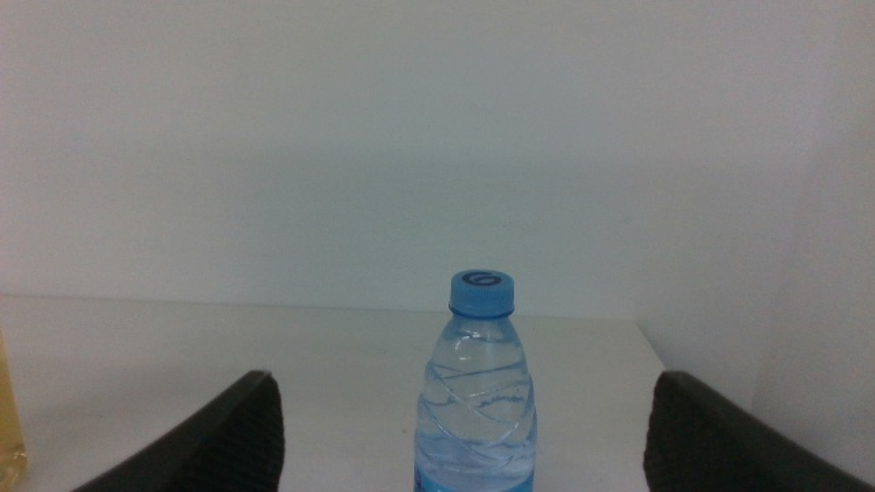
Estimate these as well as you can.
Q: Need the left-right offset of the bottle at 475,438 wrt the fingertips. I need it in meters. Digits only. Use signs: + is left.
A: -0.013
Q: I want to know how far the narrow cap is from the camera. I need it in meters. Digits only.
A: 0.298
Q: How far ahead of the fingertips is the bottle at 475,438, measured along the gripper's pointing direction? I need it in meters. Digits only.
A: 0.148
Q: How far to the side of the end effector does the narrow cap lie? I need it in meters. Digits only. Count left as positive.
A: -0.016
